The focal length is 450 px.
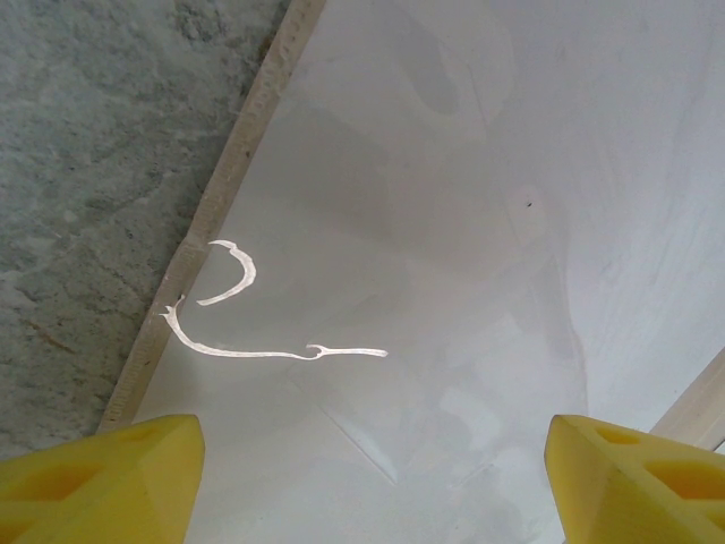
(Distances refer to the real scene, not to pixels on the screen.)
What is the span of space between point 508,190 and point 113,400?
102 mm

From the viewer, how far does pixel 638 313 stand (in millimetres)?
155

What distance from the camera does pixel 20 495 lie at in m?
0.064

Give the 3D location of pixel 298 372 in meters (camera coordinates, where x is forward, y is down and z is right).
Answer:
(0.111, 0.025, -0.017)

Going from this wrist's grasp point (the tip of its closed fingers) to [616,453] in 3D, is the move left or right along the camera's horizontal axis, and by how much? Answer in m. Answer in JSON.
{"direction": "right", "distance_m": 0.039}

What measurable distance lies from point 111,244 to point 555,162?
10.2 centimetres

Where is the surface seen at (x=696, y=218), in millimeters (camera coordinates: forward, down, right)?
(143, -18, 107)

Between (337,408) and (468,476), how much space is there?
7.1 centimetres

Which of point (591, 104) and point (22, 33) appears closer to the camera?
point (22, 33)

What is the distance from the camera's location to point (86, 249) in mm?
80

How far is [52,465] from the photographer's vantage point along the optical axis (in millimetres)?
70

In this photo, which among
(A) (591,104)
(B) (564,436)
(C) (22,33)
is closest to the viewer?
(C) (22,33)

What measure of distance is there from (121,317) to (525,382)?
0.398 feet

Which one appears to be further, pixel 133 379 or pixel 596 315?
pixel 596 315

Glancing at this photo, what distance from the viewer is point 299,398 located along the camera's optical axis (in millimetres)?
115

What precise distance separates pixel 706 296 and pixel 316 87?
16.8 centimetres

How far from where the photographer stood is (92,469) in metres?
0.070

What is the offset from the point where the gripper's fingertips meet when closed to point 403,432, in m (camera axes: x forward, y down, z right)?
(0.044, 0.014, 0.010)

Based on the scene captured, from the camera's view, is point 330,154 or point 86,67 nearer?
point 86,67

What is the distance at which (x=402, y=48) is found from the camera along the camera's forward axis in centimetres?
8.5

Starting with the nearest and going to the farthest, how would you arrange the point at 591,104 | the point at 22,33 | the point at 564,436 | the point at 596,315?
the point at 22,33, the point at 564,436, the point at 591,104, the point at 596,315

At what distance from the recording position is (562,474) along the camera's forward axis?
8.6 cm

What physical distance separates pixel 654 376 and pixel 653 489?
0.143m

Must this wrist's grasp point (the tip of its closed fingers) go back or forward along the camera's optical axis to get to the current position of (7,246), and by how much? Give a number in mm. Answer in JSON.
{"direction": "back", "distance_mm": 17}

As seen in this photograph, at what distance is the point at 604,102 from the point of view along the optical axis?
10.9 centimetres

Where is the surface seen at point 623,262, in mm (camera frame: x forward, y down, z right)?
(140, -3, 81)

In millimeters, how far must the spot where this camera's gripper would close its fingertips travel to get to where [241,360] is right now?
35
